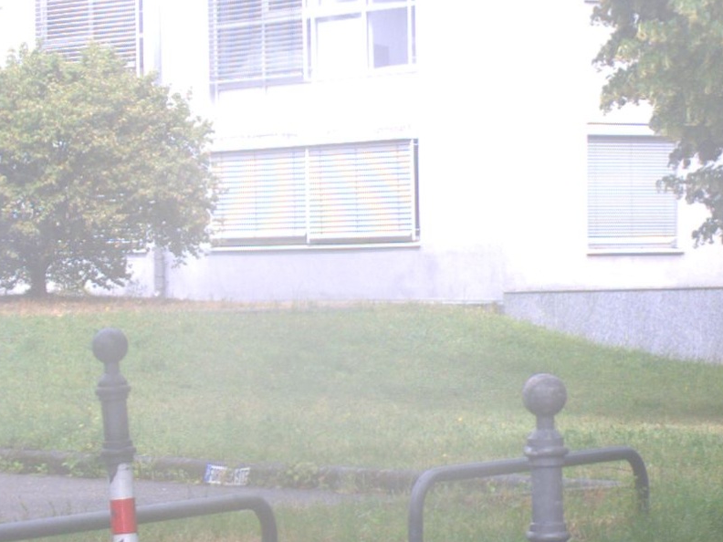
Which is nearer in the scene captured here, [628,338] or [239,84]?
[628,338]

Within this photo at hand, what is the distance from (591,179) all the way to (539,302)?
1.68 metres

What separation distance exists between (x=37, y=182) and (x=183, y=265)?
6.57m

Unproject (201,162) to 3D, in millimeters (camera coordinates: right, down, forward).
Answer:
(-1913, -1289, 37386)

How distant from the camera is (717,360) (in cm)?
3450

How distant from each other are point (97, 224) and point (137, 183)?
743 millimetres

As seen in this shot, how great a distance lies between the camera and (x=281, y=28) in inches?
1626

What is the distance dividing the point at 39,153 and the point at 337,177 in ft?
16.2

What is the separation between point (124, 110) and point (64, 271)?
2.49 meters

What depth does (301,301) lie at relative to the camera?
3773 centimetres

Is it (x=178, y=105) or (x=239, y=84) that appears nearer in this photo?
(x=178, y=105)

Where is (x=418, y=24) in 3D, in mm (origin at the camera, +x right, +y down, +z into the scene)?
(745, -3215, 41050)

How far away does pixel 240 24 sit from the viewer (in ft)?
138

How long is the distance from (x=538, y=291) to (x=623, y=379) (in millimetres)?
6302

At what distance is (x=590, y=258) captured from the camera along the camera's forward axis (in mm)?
37760

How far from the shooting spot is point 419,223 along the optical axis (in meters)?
39.0

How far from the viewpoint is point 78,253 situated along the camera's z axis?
38351 mm

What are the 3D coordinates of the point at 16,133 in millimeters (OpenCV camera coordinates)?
(-4075, -1617, 37044)

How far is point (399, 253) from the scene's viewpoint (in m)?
39.4

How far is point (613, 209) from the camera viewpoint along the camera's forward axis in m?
37.9
